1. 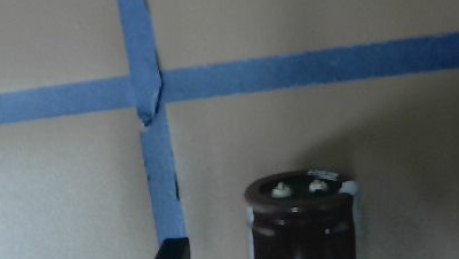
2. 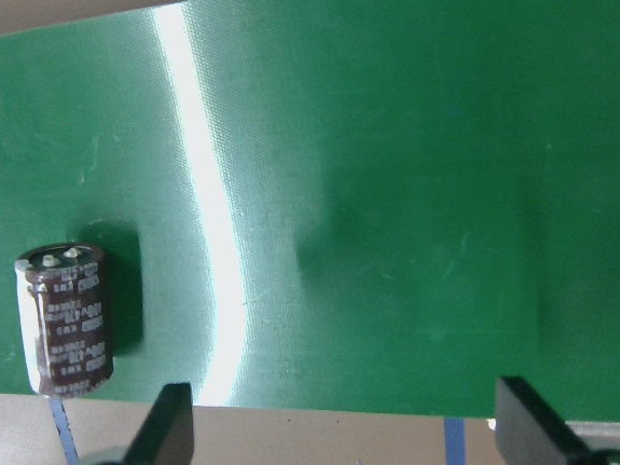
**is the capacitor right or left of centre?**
left

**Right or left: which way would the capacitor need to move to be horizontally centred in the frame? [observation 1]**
left

